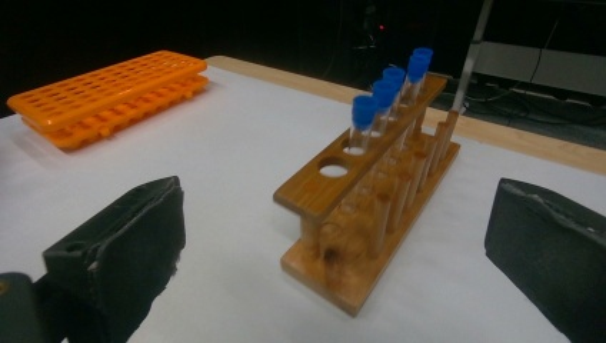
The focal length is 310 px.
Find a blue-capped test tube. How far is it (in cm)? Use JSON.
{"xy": [365, 105], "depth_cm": 20.1}
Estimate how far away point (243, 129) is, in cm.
42.3
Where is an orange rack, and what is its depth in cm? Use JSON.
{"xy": [76, 110], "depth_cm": 37.6}
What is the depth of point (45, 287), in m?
0.06
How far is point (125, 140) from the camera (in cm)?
40.8
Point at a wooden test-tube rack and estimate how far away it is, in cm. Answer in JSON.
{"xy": [338, 259], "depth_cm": 23.6}
